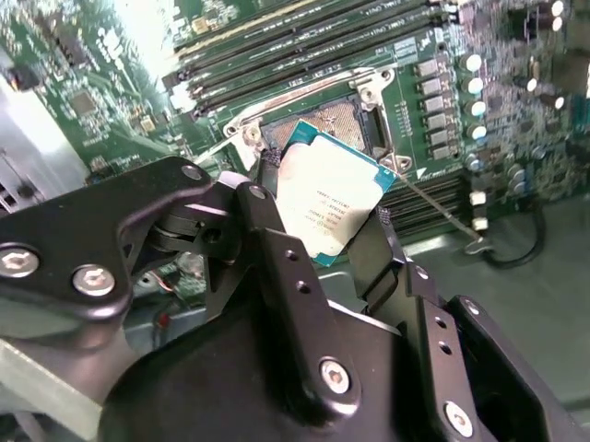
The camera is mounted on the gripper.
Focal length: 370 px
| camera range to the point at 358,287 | 14.1cm |
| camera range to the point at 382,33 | 19.1cm |
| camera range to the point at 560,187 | 24.2cm |
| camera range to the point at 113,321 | 6.2cm |
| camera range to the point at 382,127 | 21.6cm |
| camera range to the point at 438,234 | 25.9cm |
